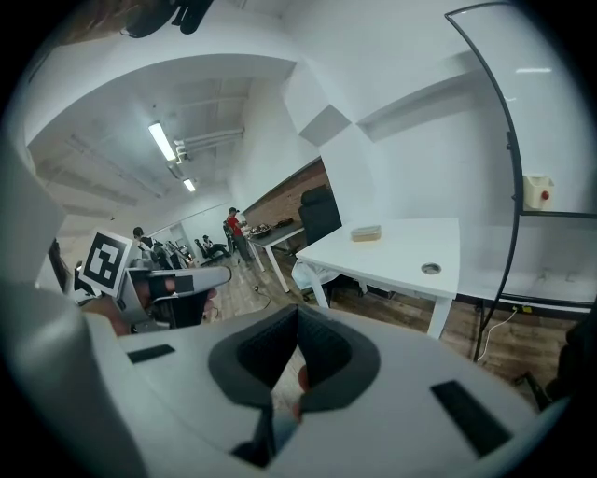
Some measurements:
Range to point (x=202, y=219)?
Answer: 4879 mm
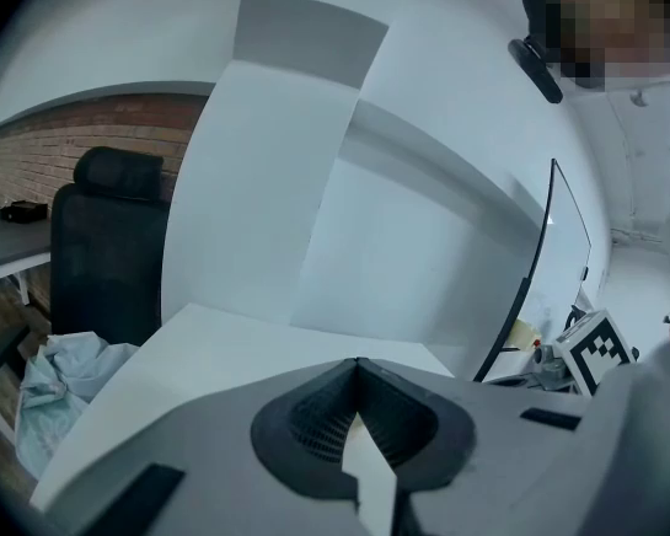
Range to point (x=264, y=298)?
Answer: 503 mm
